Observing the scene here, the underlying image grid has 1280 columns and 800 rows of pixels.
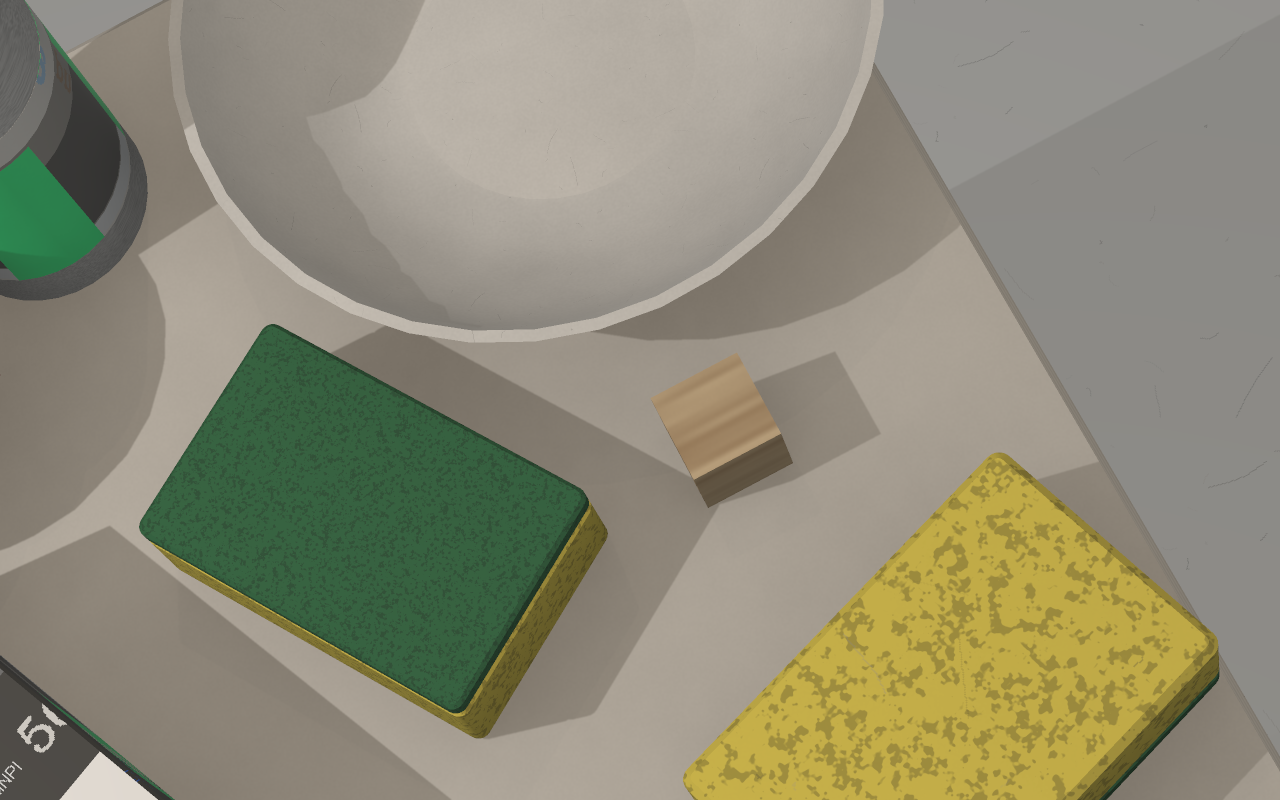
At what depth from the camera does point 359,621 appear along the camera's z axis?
81.6 centimetres

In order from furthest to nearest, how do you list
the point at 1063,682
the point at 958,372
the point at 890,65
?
1. the point at 890,65
2. the point at 958,372
3. the point at 1063,682

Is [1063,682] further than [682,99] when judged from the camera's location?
No

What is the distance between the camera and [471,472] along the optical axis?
0.823m

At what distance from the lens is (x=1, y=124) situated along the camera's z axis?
80.7cm

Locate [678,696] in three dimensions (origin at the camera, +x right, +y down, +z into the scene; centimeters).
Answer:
(0.9, 6.9, 83.1)

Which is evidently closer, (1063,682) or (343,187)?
(1063,682)

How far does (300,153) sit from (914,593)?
194 millimetres

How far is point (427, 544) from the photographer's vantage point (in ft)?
2.686

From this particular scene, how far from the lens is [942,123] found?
159.9cm

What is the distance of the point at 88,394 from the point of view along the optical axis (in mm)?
880

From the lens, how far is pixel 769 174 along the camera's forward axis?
2.779 ft

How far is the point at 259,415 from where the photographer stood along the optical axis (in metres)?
0.836

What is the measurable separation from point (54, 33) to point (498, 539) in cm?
92.8

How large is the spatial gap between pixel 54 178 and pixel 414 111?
0.096 m

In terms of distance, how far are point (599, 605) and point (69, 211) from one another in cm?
16.0

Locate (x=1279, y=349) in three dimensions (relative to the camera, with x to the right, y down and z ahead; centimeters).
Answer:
(27.7, -2.2, 154.0)

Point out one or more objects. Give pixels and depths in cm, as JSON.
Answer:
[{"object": "sponge", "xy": [376, 529], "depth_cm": 82.2}]
